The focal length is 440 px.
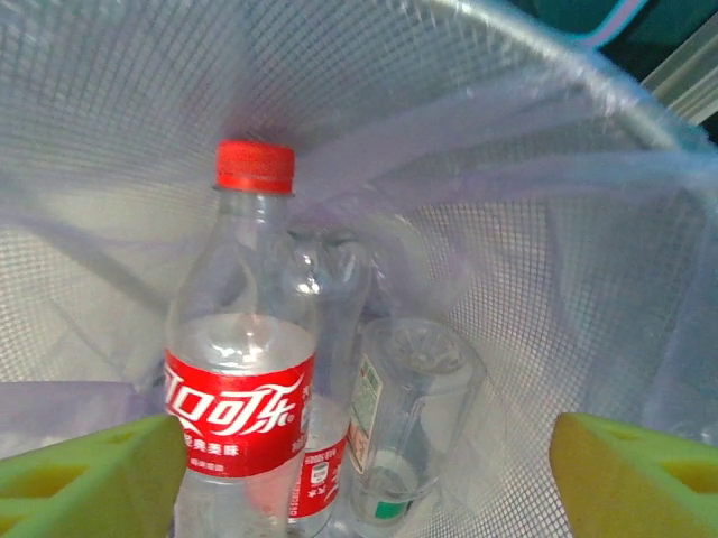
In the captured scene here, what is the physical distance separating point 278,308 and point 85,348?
0.356 feet

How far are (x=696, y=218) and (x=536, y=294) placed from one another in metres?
0.070

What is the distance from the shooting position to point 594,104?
11.6 centimetres

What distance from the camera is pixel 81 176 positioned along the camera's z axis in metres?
0.156

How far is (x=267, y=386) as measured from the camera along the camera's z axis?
0.547 feet

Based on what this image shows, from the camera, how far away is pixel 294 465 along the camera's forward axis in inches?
7.45

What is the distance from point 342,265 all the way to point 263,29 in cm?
11.4

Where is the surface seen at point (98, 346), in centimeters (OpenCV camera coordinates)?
(-13.2, 3.7, 21.9)

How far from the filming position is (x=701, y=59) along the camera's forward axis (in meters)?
0.291

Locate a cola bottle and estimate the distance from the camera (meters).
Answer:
(241, 370), 0.164 meters

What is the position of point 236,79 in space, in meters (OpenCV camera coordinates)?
(-0.038, -0.059, 0.132)

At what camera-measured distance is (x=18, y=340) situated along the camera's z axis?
17.9 centimetres

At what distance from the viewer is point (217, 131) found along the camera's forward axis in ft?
0.513

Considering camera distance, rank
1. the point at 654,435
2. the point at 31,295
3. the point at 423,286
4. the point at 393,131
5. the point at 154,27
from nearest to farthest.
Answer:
the point at 654,435, the point at 154,27, the point at 393,131, the point at 31,295, the point at 423,286

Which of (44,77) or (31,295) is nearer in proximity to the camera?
(44,77)

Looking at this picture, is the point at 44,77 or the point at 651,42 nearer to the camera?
the point at 44,77

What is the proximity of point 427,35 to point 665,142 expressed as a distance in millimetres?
68

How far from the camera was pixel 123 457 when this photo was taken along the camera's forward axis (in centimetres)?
7.1
